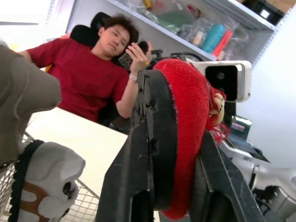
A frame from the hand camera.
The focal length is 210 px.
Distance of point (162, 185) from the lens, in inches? I'd say 3 in.
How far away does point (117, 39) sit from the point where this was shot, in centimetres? Close to 114 cm.
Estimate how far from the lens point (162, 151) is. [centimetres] Looks like 7 cm.
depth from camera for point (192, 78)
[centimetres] Maybe 7 cm.
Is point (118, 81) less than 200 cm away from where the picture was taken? yes
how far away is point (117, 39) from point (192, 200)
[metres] It comes to 1.17 m.
